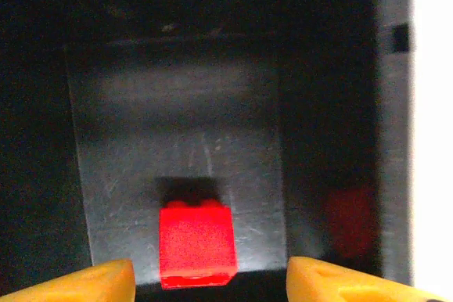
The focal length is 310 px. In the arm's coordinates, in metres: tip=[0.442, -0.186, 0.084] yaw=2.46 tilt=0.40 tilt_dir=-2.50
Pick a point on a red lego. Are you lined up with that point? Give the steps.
Red lego: pixel (196, 242)
Spot straight below the gripper: (202, 237)
Gap right in the image ≈ -0.002 m
Gap up in the image ≈ -0.002 m
Image right, in the arm's axes = (cos(yaw), sin(yaw)) = (cos(2.46), sin(2.46)) = (-0.777, 0.630)
Image up, in the arm's axes = (-sin(yaw), cos(yaw)) = (-0.630, -0.777)
Move = gap right × image right + gap up × image up = -0.002 × (-0.777, 0.630) + (-0.002) × (-0.630, -0.777) = (0.003, 0.000) m
Target = tip + move = (0.442, -0.186) + (0.003, 0.000) = (0.445, -0.186) m
Length of the move = √(0.003² + 0.000²) = 0.003 m
Lined up (within 0.02 m)? 0.003 < 0.02, so yes
